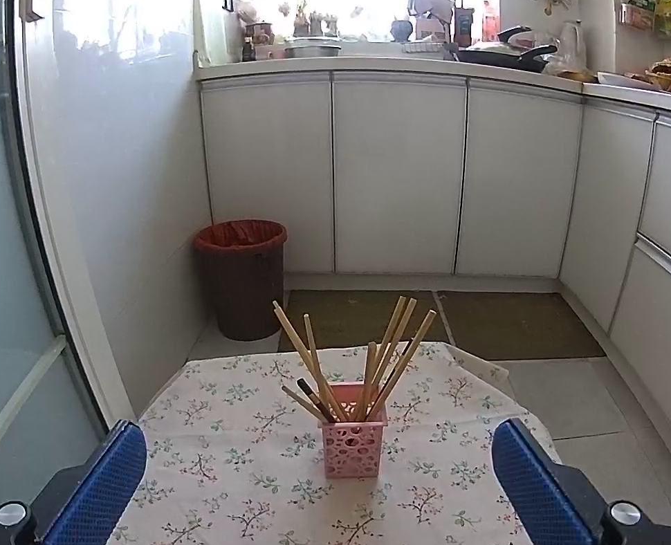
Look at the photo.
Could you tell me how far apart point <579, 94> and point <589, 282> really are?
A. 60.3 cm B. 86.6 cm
A

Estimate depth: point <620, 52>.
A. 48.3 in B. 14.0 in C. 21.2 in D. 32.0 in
A

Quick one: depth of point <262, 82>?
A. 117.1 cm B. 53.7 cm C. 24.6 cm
A

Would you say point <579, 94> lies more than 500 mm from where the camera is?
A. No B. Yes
B

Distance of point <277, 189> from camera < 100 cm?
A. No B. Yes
A

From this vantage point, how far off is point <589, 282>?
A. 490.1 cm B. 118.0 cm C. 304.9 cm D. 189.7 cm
B

